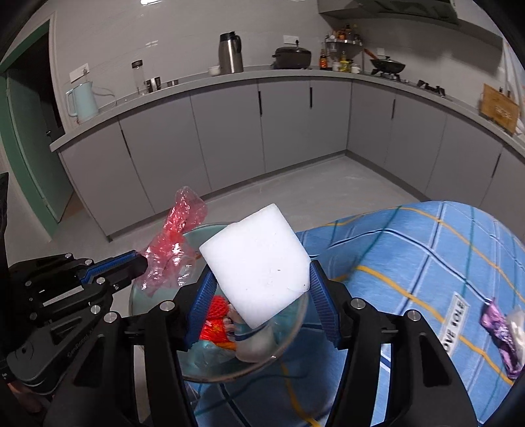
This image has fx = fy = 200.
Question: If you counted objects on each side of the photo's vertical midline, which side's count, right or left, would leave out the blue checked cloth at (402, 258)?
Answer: left

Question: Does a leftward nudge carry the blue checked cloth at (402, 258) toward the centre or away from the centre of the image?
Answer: toward the centre

